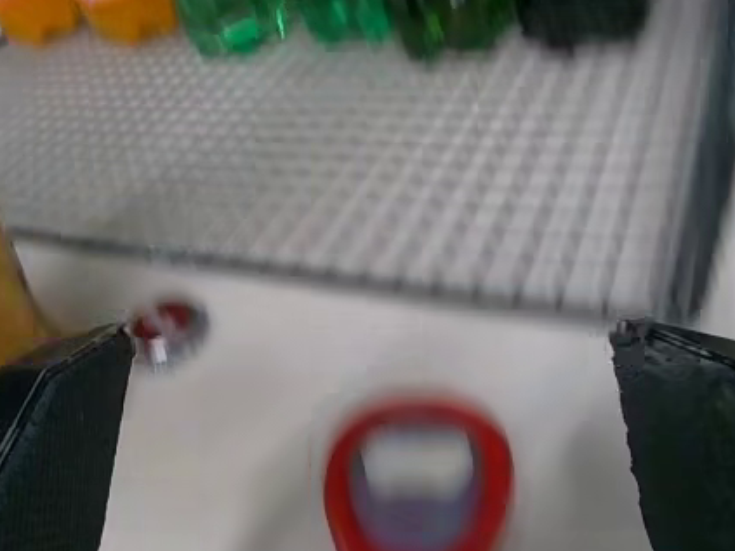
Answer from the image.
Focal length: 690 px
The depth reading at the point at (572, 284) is 20.8cm.
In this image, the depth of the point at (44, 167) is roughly 33.1cm.
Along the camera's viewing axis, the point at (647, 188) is 23.4cm out.
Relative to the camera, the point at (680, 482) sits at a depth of 8.3cm.
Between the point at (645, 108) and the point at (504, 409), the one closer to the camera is the point at (504, 409).
